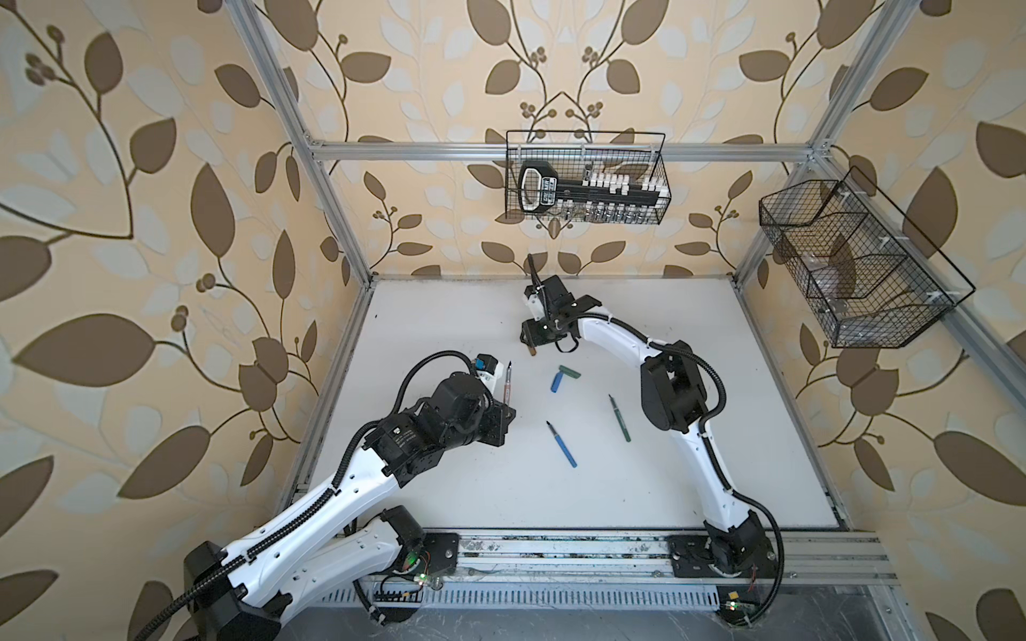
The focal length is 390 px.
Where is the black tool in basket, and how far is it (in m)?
(541, 187), 0.846 m
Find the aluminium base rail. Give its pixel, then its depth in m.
(694, 560), 0.742 m
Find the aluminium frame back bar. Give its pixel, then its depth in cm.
(317, 150), 93.0 cm
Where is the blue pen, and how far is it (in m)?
(562, 445), 0.889 m
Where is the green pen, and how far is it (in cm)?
(628, 438), 89.9 cm
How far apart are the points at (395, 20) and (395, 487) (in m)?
0.829
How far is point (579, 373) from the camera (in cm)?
100.3
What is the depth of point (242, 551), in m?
0.405
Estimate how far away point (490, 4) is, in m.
0.735
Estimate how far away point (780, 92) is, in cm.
84.5
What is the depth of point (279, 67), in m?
0.815
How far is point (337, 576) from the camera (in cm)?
53.4
